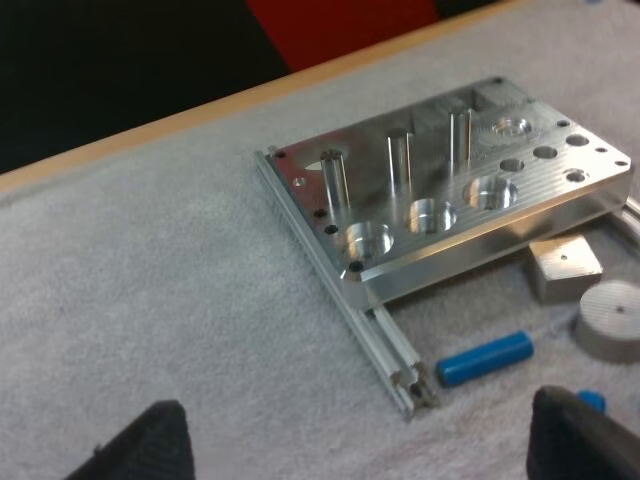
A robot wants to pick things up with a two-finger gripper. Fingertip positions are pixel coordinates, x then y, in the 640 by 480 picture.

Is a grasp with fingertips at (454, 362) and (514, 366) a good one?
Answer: No

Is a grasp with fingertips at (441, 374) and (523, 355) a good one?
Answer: No

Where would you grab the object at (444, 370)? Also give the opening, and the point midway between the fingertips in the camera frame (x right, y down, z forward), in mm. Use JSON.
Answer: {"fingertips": [[470, 343], [499, 386]], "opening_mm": 39, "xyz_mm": [103, 77, 415]}

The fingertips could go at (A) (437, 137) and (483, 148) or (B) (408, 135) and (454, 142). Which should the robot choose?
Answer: A

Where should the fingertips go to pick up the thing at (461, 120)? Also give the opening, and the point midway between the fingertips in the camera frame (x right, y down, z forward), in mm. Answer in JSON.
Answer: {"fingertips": [[435, 145], [484, 143]], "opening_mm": 38, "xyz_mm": [103, -86, 493]}

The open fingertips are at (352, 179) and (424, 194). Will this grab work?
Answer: No

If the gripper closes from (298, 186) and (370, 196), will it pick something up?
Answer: Yes

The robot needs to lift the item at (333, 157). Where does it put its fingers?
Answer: [[311, 191], [360, 183]]

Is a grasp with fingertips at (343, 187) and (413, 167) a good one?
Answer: No

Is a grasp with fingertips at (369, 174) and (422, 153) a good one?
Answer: Yes

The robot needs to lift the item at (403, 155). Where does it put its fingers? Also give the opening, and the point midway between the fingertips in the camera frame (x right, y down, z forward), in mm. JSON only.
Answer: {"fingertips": [[384, 151], [418, 181]], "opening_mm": 51, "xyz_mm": [54, -68, 482]}

